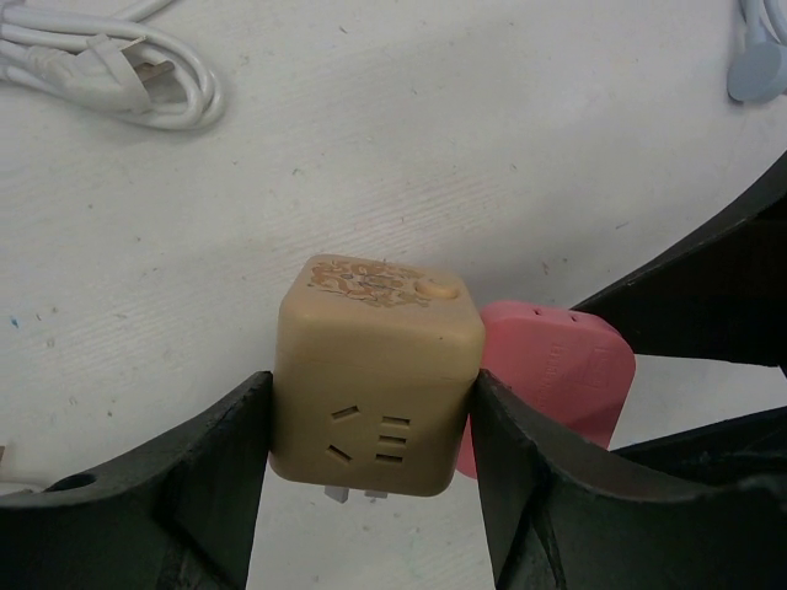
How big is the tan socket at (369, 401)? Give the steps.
True size ≈ 7.0 cm
Opposite edges: (357, 488), (390, 263)
Size in pixels = √((390 − 357)² + (488 − 263)²) = 227 px
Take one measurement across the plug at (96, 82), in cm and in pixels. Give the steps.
True size ≈ 3.1 cm
Opposite edges: (93, 108), (103, 35)
Size in pixels = √((103 − 93)² + (108 − 35)²) = 74 px
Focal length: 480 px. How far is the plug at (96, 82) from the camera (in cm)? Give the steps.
Depth = focal length × true size ÷ size in pixels = 480 × 3.1 ÷ 74 = 20.1 cm
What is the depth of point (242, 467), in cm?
11.2
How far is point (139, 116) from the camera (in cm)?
23.5
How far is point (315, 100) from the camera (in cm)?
27.1
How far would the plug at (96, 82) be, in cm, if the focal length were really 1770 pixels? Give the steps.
Depth = focal length × true size ÷ size in pixels = 1770 × 3.1 ÷ 74 = 74.1 cm
